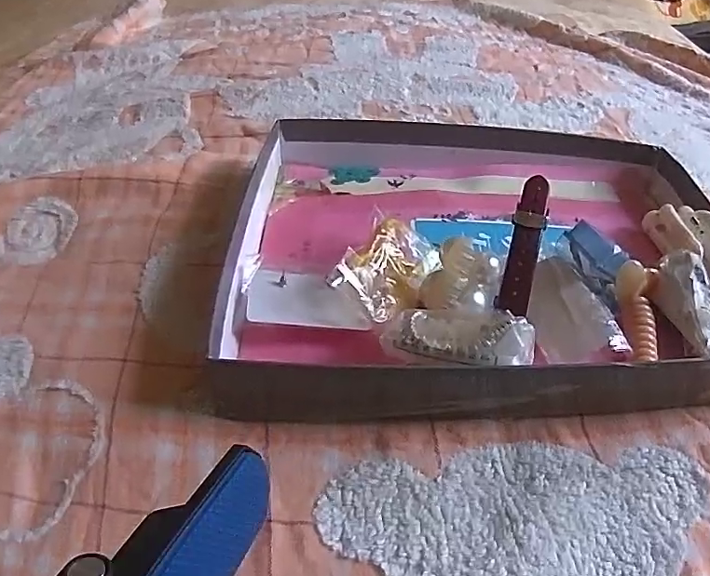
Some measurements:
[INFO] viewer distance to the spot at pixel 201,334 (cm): 30
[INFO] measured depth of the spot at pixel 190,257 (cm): 34
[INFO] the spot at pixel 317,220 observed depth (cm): 37
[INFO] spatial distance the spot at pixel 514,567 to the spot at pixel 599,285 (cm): 16
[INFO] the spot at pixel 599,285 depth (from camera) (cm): 29
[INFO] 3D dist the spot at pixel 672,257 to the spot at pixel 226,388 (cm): 25
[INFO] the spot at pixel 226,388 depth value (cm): 24
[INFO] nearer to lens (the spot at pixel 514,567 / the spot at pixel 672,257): spot at pixel 514,567
